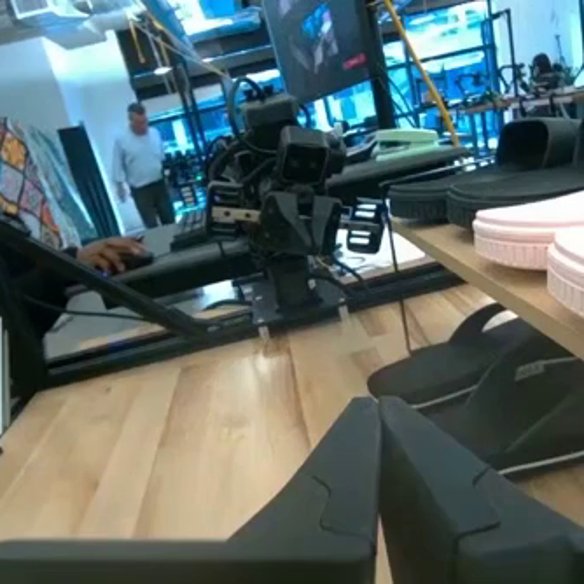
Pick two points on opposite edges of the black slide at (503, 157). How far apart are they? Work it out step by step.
True size ~ 16.1 cm
Opposite edges: (390, 209), (576, 125)
Apparent size = sqrt((576 - 390)**2 + (209 - 125)**2) = 204 px
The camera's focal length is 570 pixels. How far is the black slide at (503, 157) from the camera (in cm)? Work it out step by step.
Depth = focal length * true size / apparent size = 570 * 16.1 / 204 = 45.0 cm
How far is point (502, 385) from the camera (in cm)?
44.4
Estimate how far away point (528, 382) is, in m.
0.45
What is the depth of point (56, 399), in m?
0.70
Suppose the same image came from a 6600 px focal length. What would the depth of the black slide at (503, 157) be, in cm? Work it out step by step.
Depth = focal length * true size / apparent size = 6600 * 16.1 / 204 = 520.9 cm
